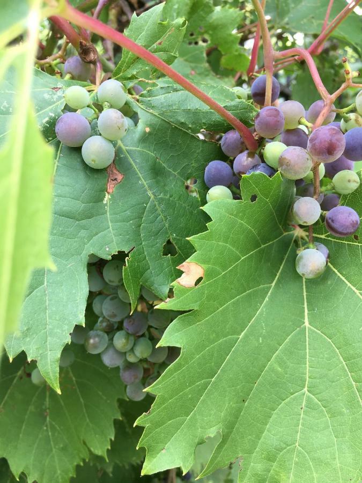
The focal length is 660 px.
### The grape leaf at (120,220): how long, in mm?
111

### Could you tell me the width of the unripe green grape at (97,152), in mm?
10

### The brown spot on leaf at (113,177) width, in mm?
5

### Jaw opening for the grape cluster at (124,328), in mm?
58

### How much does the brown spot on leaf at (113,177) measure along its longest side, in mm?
11

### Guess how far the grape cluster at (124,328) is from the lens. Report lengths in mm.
256

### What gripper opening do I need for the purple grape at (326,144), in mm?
11

